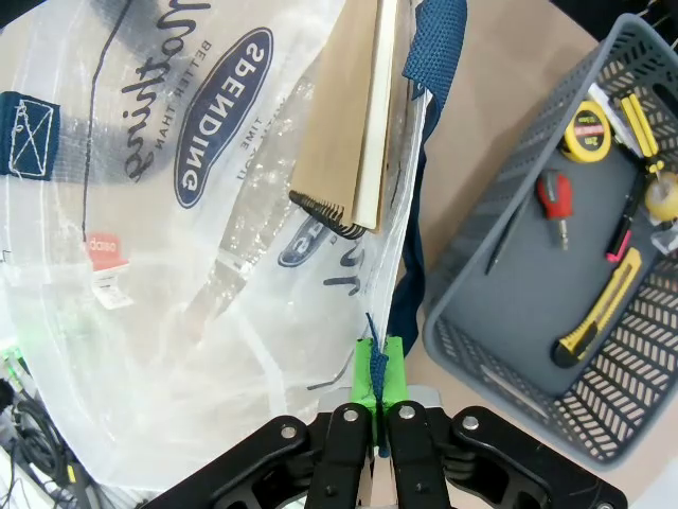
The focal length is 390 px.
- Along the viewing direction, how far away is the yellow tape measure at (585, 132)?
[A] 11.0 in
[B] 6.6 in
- A
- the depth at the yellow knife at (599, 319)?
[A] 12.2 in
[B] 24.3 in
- A
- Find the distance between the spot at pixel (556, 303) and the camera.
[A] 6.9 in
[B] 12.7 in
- B
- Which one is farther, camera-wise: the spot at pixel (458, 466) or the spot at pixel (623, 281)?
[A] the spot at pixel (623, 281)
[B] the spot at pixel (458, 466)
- A
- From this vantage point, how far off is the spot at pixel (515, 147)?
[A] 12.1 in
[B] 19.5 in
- A
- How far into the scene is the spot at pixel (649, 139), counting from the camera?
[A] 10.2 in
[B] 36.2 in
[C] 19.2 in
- A
